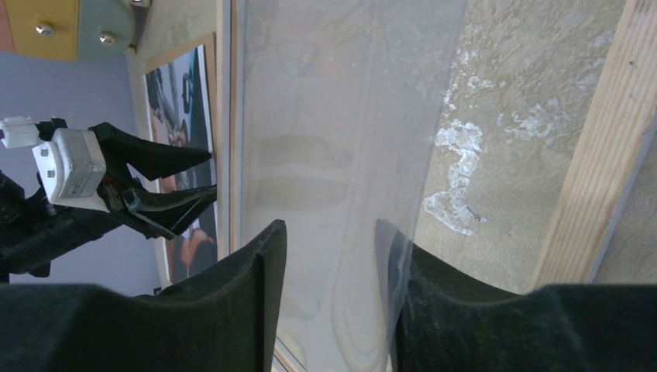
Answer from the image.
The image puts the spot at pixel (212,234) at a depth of 46 cm.
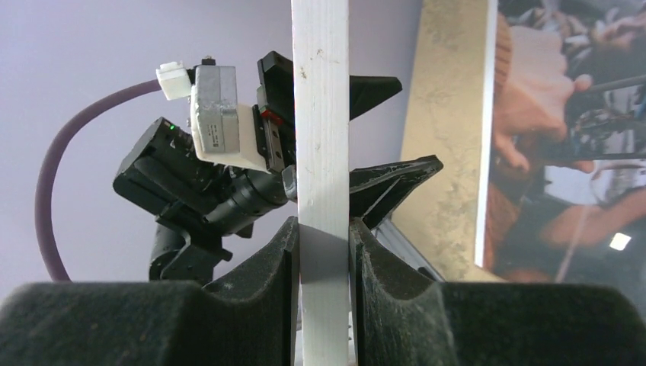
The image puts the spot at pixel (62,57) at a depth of 49 cm.
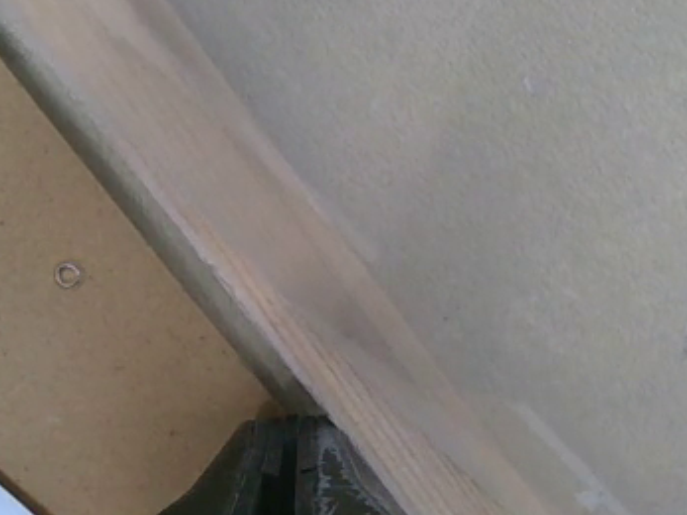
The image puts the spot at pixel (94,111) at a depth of 14 cm.
